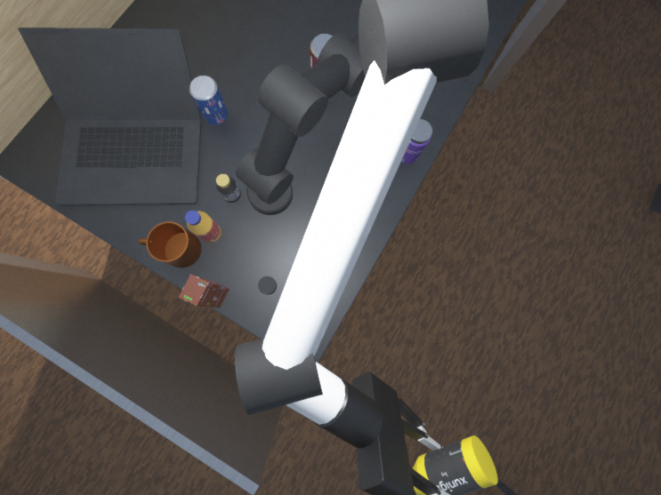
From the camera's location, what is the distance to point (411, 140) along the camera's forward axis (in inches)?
33.45

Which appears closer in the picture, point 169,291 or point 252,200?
point 252,200

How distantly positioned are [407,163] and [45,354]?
0.926 metres

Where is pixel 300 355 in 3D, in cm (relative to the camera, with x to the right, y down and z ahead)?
(-2.7, 9.7, 32.8)

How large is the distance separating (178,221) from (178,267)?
119mm

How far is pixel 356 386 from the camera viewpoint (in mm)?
467

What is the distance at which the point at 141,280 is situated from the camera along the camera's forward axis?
1.515 m

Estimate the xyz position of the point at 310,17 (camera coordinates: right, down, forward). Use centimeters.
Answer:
(-5.6, -66.9, 103.2)

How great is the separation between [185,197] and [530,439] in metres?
1.591

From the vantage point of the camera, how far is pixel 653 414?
1533 mm

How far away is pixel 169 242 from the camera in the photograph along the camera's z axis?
2.912ft

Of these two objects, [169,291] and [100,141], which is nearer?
[100,141]

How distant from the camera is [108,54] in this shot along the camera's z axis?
81.6cm

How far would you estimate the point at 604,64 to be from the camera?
183.7 centimetres

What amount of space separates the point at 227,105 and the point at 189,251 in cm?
42.6

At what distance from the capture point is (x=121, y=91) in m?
0.877

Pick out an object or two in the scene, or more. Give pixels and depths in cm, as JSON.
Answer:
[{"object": "mug", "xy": [173, 244], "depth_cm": 88.7}, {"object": "cap", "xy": [267, 285], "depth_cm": 85.7}, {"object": "bottle", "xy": [458, 467], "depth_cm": 46.3}]

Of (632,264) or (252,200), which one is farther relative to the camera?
(632,264)
